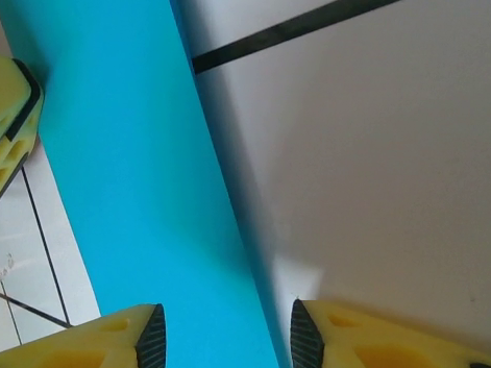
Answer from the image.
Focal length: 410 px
From the wrist camera, does the paper @ 126,156 show up left or right of the gripper?
=> Left
How far ahead along the tool axis is the paper @ 126,156 from the TCP?
=> 0.048 m
how much up/down does the arm need to go, in the gripper frame, to face the paper @ 126,156 straight on
=> Up: 0.019 m
